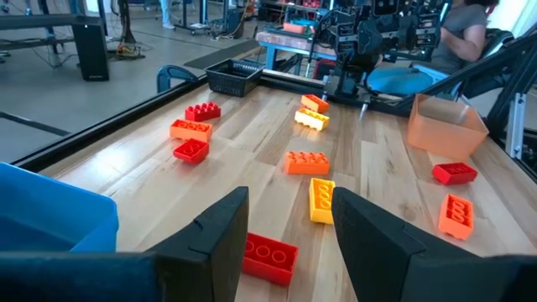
Looking from the camera, on which side of the long orange block at pixel (456, 221) would you fail to find the yellow-orange block at pixel (321, 187), right or left?
Answer:
right
To move the view from the long orange block at pixel (456, 221) over to the yellow-orange block at pixel (321, 187), should the frame pan right or left?
Answer:
left
If this photo were turned upside down, which would then appear lower in it: the small red block at pixel (269, 262) or the yellow-orange block at pixel (321, 187)?
Answer:
the yellow-orange block
